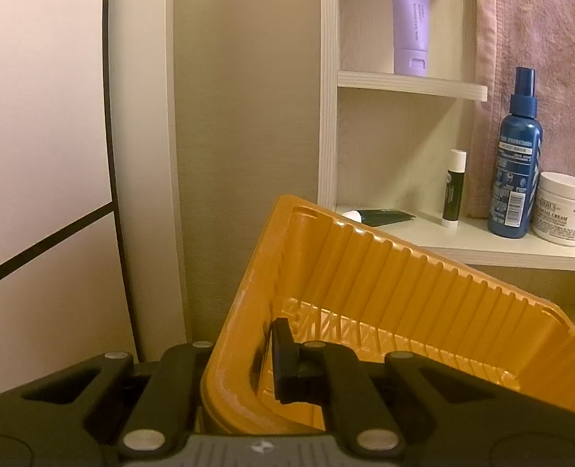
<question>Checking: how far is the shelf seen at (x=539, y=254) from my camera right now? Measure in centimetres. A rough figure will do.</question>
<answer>Looks like 29 cm.</answer>
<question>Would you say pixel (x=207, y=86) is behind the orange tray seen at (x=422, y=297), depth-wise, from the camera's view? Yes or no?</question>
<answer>yes</answer>
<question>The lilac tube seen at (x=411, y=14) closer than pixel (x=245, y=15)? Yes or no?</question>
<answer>yes</answer>
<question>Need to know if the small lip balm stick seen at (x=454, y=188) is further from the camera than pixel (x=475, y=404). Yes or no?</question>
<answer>yes</answer>
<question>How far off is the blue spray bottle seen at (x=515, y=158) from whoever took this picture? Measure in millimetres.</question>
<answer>About 303 mm.</answer>
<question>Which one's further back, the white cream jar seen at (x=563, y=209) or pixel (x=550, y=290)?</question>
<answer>Looks like pixel (x=550, y=290).</answer>
